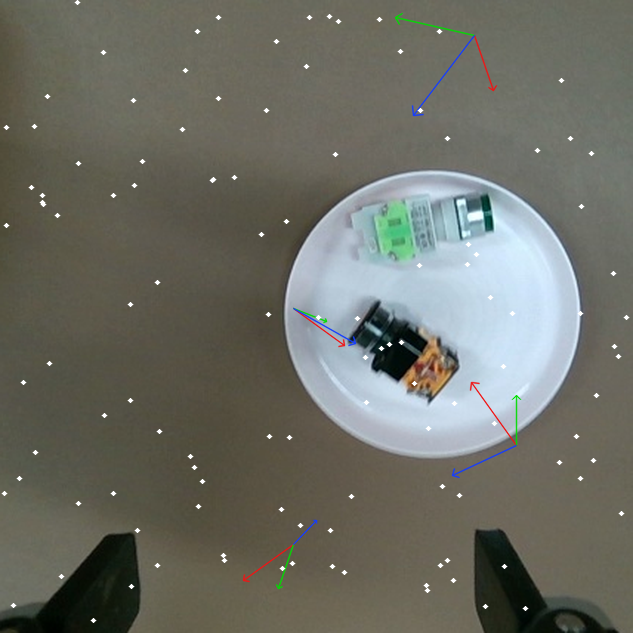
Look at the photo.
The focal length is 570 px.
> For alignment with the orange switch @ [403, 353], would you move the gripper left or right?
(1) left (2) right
(2) right
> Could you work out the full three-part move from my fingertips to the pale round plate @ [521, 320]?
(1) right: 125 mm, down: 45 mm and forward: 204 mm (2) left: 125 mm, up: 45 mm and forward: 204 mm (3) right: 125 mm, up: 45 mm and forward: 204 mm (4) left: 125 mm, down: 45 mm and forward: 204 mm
(3) right: 125 mm, up: 45 mm and forward: 204 mm
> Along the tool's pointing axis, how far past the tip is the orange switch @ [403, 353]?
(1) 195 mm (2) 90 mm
(1) 195 mm
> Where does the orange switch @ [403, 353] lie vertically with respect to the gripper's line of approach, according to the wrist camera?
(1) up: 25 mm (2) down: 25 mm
(1) up: 25 mm
